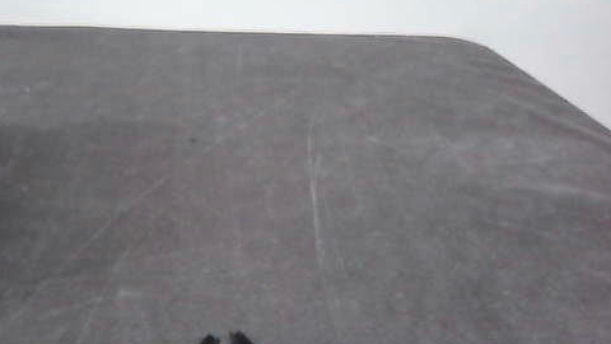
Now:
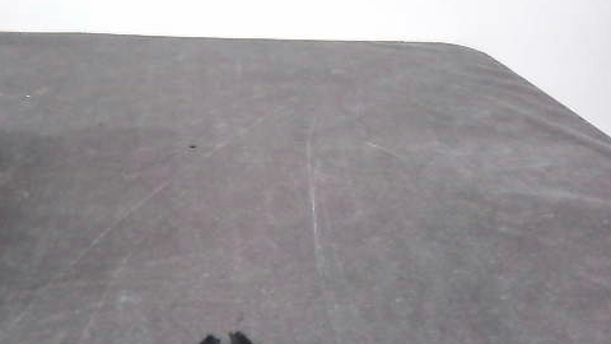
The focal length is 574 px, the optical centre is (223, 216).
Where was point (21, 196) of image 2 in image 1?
[20, 191]
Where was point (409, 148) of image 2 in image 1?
[410, 142]
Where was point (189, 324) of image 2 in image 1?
[189, 319]
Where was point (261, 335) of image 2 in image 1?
[261, 331]
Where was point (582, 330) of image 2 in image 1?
[583, 326]
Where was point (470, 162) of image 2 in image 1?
[471, 157]
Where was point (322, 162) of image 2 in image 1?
[323, 156]
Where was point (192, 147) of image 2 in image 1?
[193, 141]
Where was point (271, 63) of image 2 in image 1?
[272, 56]
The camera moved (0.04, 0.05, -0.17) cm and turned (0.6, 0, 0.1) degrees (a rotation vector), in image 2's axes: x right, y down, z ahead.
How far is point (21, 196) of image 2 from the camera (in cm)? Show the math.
Same point in image 1: (20, 191)
Lens distortion: small
Corrected for the turn = (20, 191) rotated by (-0.6, 0, -0.1) degrees = (20, 197)
Shift in x = 20 − 21 = -1 px, too small to triangulate
Estimated depth ≈ 38.1 cm
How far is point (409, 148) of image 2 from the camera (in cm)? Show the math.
Same point in image 1: (410, 142)
Lens distortion: small
Corrected for the turn = (410, 142) rotated by (-0.6, 0, -0.1) degrees = (410, 148)
Shift in x = 410 − 409 = 1 px, too small to triangulate
Estimated depth ≈ 47.9 cm
